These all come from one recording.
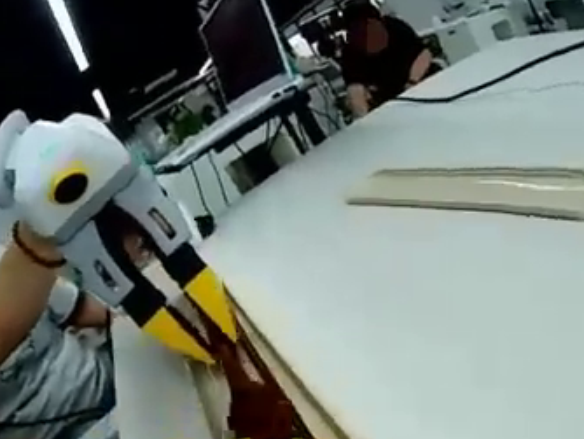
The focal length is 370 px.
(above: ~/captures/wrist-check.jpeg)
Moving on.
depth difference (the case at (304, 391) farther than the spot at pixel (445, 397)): 4.2 cm
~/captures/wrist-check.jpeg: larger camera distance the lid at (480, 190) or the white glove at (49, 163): the lid
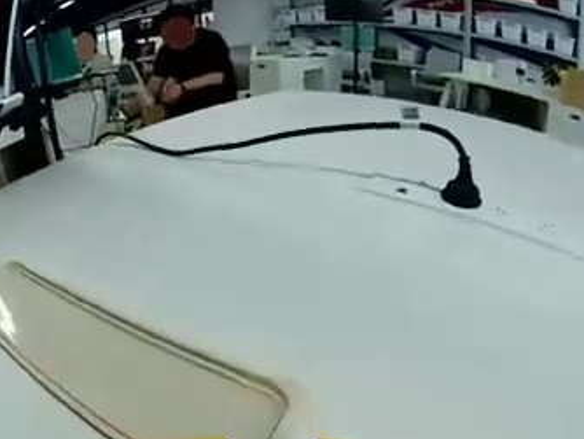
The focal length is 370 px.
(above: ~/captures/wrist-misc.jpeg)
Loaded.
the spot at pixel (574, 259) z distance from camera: 22.7 cm
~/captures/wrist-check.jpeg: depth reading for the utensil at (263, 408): 13.1 cm
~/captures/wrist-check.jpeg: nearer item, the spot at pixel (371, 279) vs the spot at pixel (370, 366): the spot at pixel (370, 366)
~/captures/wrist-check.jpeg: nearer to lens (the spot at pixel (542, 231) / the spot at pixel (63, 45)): the spot at pixel (542, 231)
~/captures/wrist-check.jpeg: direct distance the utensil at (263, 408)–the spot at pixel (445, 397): 7.5 cm
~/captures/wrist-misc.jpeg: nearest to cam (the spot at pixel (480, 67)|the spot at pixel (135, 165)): the spot at pixel (135, 165)
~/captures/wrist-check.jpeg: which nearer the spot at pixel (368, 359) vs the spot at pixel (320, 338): the spot at pixel (368, 359)
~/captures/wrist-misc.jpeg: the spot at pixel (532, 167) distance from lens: 43.3 cm
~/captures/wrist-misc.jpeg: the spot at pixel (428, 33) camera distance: 392.5 cm
